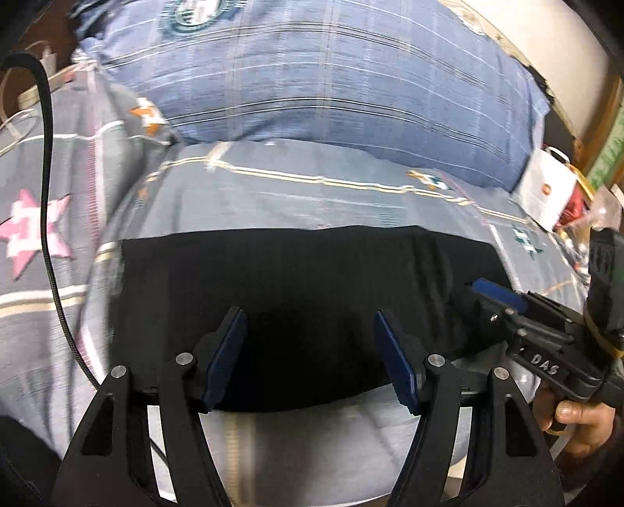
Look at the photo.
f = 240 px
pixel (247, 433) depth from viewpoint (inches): 5
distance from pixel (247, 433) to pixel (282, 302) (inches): 4
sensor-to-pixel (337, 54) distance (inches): 12
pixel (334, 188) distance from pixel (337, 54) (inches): 11
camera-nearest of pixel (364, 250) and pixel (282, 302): pixel (282, 302)
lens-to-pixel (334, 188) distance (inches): 12
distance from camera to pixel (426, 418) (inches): 2
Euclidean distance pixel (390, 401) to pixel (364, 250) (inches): 5
